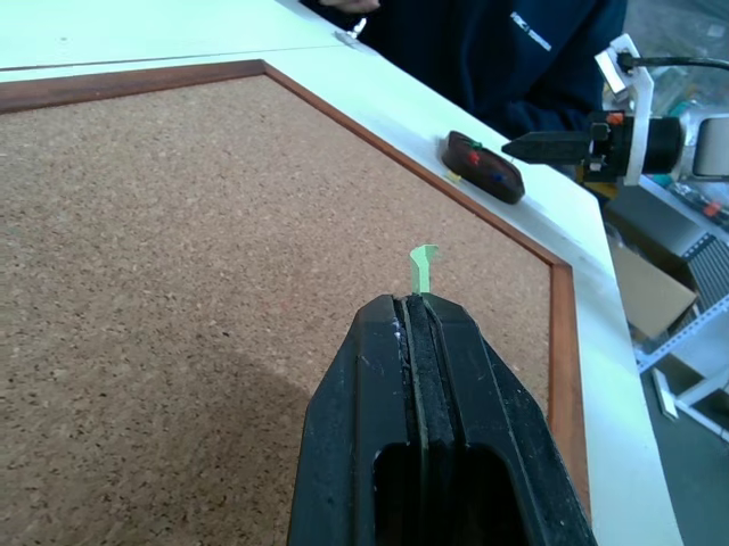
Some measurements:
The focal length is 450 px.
Q: Which of the two, pixel column 161, row 57 or pixel column 213, row 281, is further from the camera?
A: Pixel column 161, row 57.
Q: Which of the two, the corkboard at column 172, row 286 or pixel column 327, row 225, is further from the camera?
A: Pixel column 327, row 225.
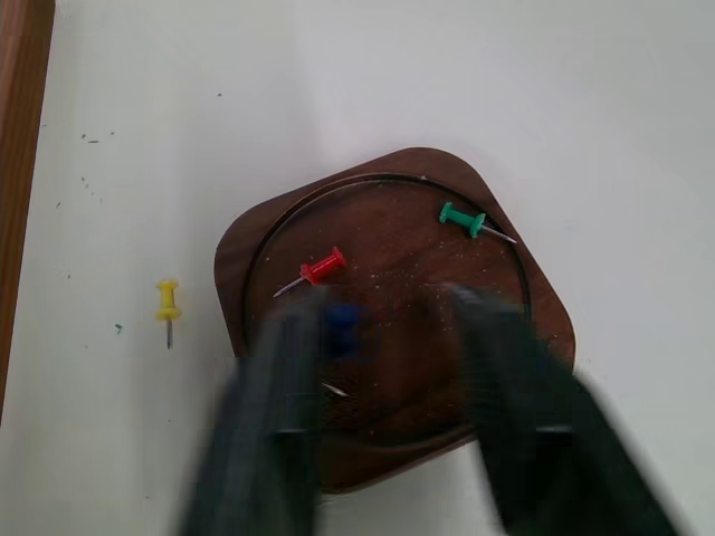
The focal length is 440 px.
Q: Which of the two, the tray at column 492, row 280 or pixel column 359, row 150, is further from the camera?
A: Pixel column 359, row 150.
Q: Which of the two, pixel column 29, row 399 or pixel column 103, row 179, is further from the camera?
A: Pixel column 103, row 179.
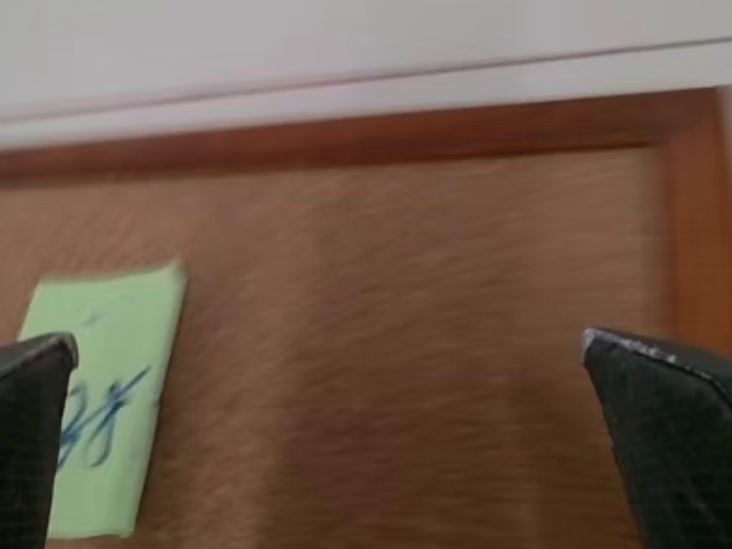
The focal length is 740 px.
Q: Which of the two, pixel column 703, row 332 or the note at column 108, row 395, is further from the camera?
A: The note at column 108, row 395.
